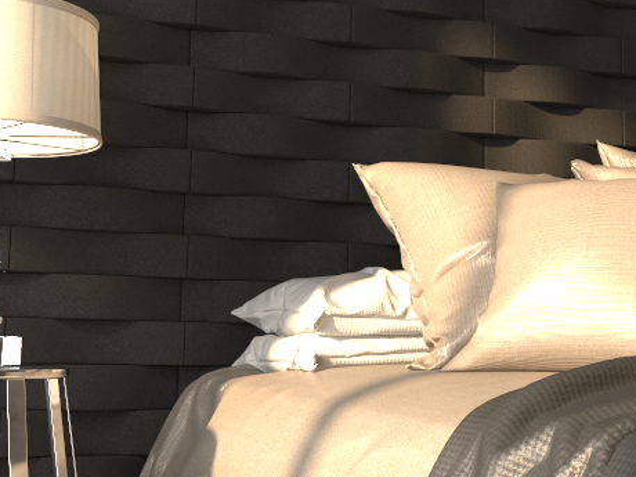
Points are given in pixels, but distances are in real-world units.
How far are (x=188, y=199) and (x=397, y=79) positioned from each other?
0.62m

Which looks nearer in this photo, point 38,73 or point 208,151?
point 38,73

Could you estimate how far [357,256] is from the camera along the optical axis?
2967 millimetres

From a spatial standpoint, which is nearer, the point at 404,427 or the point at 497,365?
the point at 404,427

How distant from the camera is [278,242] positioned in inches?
115

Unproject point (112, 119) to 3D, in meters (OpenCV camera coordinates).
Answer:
(-0.47, -0.27, 2.76)

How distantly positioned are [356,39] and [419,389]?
1288 millimetres

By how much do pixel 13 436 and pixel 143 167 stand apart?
932 millimetres

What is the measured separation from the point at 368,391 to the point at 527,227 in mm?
416

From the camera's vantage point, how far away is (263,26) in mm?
2956

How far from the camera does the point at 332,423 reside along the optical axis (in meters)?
1.95

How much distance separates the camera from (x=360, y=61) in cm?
305

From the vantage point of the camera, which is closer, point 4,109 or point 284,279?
point 4,109

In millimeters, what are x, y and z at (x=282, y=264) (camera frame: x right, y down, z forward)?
(-85, 62, 2928)

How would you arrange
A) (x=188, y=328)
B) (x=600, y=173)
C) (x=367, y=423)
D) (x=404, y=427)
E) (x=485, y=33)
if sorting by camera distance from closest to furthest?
(x=404, y=427)
(x=367, y=423)
(x=600, y=173)
(x=188, y=328)
(x=485, y=33)

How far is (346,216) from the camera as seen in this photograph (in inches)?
118

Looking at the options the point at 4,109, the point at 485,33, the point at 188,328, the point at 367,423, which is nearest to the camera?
the point at 367,423

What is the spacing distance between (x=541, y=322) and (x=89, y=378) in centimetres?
112

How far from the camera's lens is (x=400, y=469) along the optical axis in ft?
5.42

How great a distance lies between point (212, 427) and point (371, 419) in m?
0.64

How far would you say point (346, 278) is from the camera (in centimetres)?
257

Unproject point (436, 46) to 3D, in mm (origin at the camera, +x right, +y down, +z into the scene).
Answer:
(306, -497, 3120)

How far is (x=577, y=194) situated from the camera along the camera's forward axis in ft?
7.08
